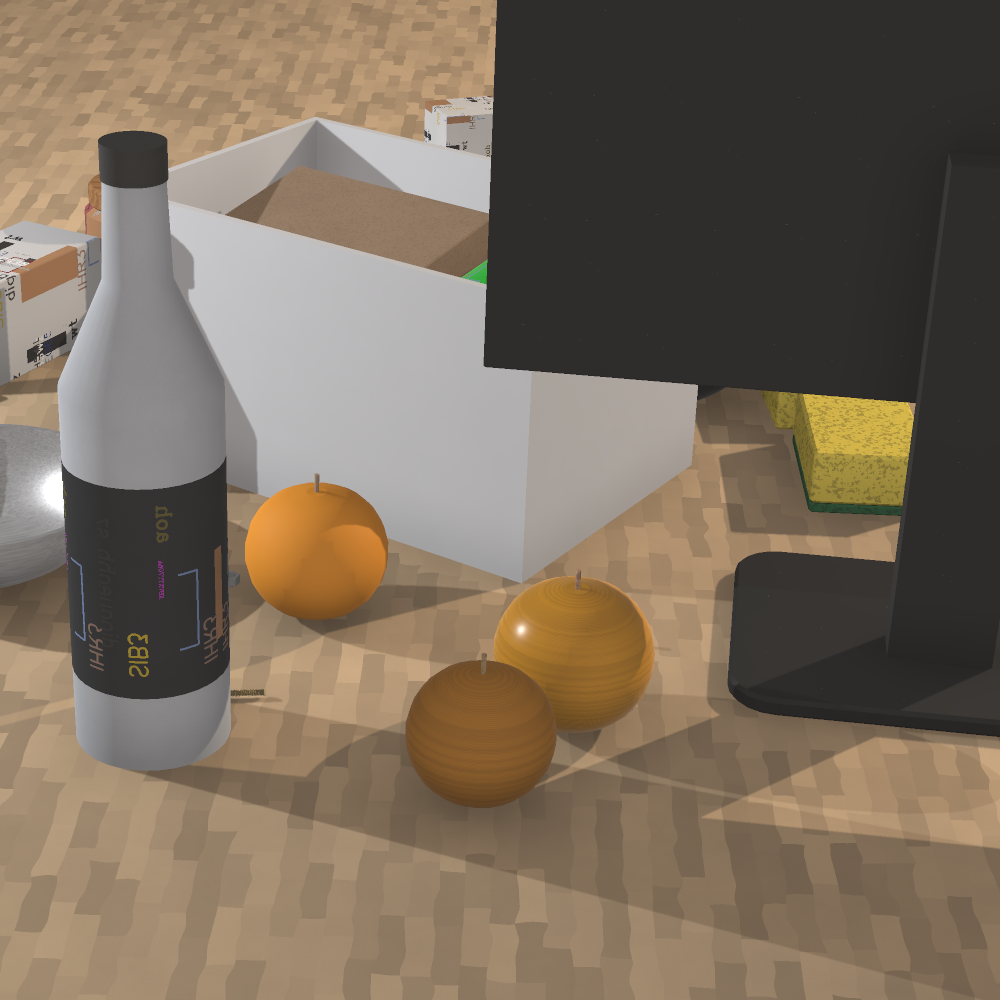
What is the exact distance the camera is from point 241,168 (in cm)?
140.8

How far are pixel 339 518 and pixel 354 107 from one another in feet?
3.320

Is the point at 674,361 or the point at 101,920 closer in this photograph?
the point at 101,920

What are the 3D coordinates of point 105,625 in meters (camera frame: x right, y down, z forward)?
(-0.184, 0.059, 1.029)

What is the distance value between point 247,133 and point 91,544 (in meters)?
1.059

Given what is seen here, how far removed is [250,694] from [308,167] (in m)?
0.472

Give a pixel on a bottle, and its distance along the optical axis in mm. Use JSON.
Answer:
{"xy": [144, 491], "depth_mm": 995}

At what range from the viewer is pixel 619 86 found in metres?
1.079

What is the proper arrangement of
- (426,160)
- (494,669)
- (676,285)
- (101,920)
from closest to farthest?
1. (101,920)
2. (494,669)
3. (676,285)
4. (426,160)

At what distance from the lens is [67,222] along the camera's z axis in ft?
5.813

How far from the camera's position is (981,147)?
106.9cm

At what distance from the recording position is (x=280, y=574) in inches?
45.77

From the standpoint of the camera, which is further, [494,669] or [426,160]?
[426,160]

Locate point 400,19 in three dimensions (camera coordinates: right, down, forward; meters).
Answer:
(-0.109, -0.527, 2.418)

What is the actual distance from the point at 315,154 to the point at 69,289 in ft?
0.646

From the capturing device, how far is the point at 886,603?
1221 millimetres

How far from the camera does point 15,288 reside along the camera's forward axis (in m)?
1.458

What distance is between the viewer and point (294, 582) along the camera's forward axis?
1.162m
